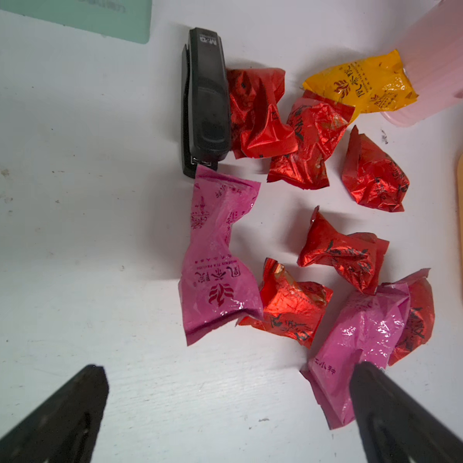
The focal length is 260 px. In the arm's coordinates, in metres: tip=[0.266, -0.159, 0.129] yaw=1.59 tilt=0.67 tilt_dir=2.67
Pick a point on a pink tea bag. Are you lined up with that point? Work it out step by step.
Pink tea bag: pixel (217, 256)
Spot straight below the gripper: (193, 329)
Offset right in the picture ≈ 0.013 m
Offset up in the picture ≈ 0.042 m
Picture right, in the arm's axes = (cos(yaw), sin(yaw)) = (cos(1.59), sin(1.59)) = (-0.019, 1.000)
Picture up, in the arm's axes = (-sin(yaw), cos(yaw)) = (-1.000, -0.019)
Move = offset right · picture right + offset up · picture up = 0.013 · (-0.019, 1.000) + 0.042 · (-1.000, -0.019) = (-0.042, 0.012) m
New position = tip + move = (0.266, -0.159) + (-0.042, 0.012) = (0.224, -0.147) m
Distance to move = √((-0.042)² + 0.012²) = 0.044 m
Lined up (within 0.02 m)? 0.044 ≥ 0.02, so no
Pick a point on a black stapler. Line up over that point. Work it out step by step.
Black stapler: pixel (205, 99)
Spot straight below the gripper: (193, 329)
Offset right in the picture ≈ 0.009 m
Offset up in the picture ≈ 0.147 m
Picture right, in the arm's axes = (cos(yaw), sin(yaw)) = (cos(1.59), sin(1.59)) = (-0.019, 1.000)
Picture up, in the arm's axes = (-sin(yaw), cos(yaw)) = (-1.000, -0.019)
Move = offset right · picture right + offset up · picture up = 0.009 · (-0.019, 1.000) + 0.147 · (-1.000, -0.019) = (-0.147, 0.006) m
New position = tip + move = (0.266, -0.159) + (-0.147, 0.006) = (0.119, -0.153) m
Distance to move = √((-0.147)² + 0.006²) = 0.147 m
Already lined up (within 0.02 m)? 0.147 ≥ 0.02, so no
